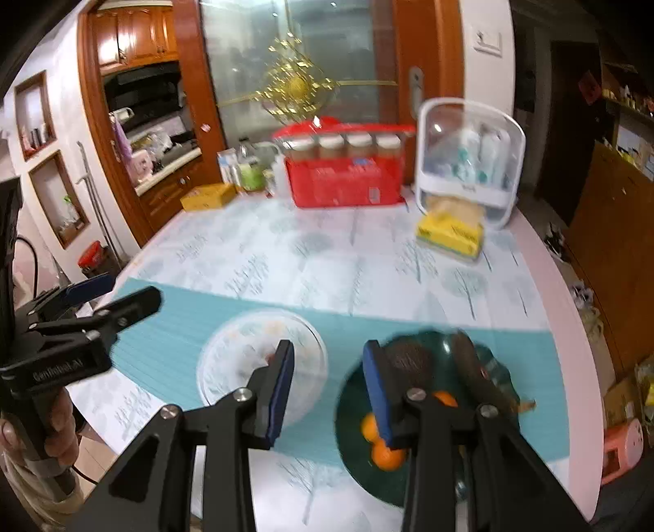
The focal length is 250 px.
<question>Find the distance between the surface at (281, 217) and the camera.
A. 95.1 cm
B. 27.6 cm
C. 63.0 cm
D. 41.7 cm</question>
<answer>C</answer>
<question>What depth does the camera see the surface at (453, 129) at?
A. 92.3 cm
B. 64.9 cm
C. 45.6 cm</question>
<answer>C</answer>
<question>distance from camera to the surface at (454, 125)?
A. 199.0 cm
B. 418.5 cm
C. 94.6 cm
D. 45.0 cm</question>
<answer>D</answer>
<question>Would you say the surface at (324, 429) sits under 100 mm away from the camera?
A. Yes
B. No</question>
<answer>B</answer>
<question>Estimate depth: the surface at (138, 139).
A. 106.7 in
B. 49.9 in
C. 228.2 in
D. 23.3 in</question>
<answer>B</answer>
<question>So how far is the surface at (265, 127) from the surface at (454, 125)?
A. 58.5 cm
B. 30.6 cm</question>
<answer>A</answer>
